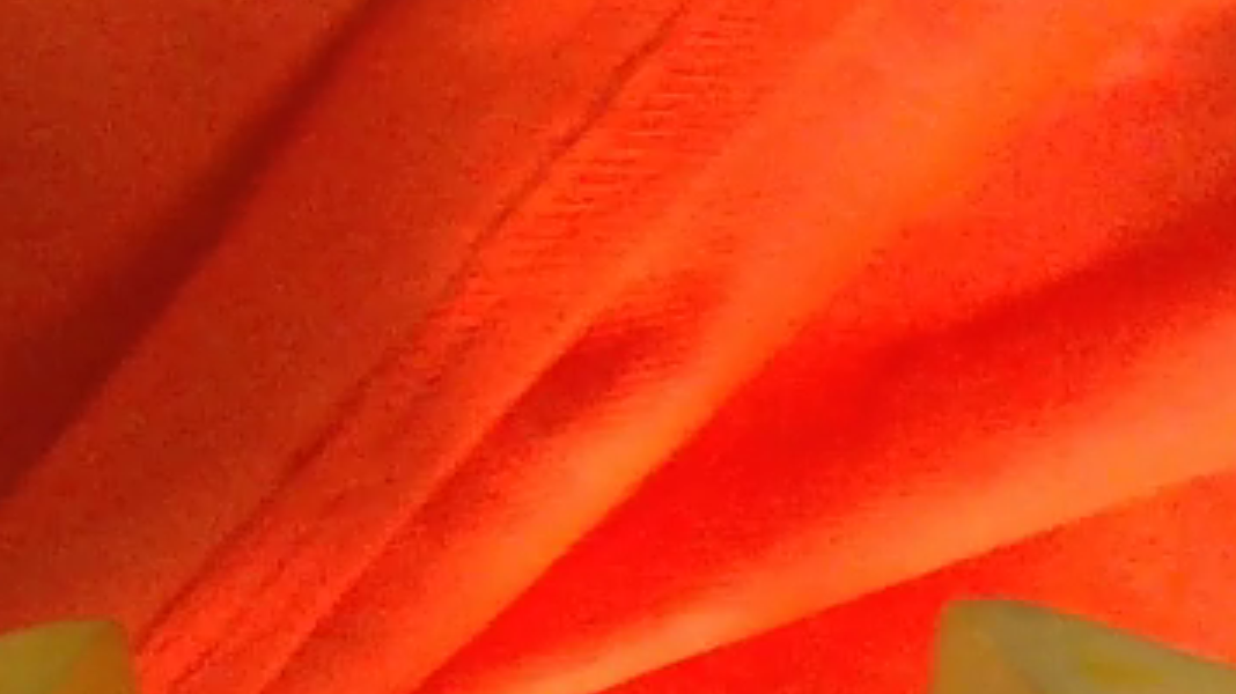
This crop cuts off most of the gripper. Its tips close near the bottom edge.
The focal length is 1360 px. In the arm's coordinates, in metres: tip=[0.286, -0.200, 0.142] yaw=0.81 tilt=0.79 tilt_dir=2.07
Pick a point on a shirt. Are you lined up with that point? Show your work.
Shirt: pixel (602, 154)
Where the gripper would land if it went straight down: (330, 641)
Offset right in the image ≈ 0.030 m
Offset up in the image ≈ 0.060 m
Image right, in the arm's axes = (cos(yaw), sin(yaw)) = (cos(0.81), sin(0.81)) = (0.689, 0.724)
Image up, in the arm's axes = (-sin(yaw), cos(yaw)) = (-0.724, 0.689)
Move = offset right · image right + offset up · image up = 0.030 · (0.689, 0.724) + 0.060 · (-0.724, 0.689) = (-0.023, 0.063) m
Target = tip + move = (0.286, -0.200) + (-0.023, 0.063) = (0.263, -0.137) m
Length of the move = √((-0.023)² + 0.063²) = 0.067 m
Lined up (within 0.02 m)? 0.067 ≥ 0.02, so no
